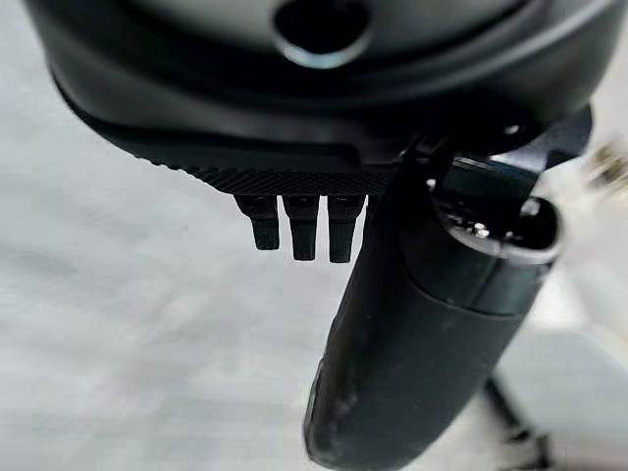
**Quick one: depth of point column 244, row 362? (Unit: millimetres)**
~625 mm.

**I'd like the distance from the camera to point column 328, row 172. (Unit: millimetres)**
~74 mm.

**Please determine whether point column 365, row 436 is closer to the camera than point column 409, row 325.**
Nope.

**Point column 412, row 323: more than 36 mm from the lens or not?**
Yep.

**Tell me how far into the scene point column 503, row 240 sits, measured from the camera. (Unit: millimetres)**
~56 mm.

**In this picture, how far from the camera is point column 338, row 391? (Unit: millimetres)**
~89 mm.

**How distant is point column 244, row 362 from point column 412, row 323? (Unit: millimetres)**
~634 mm.

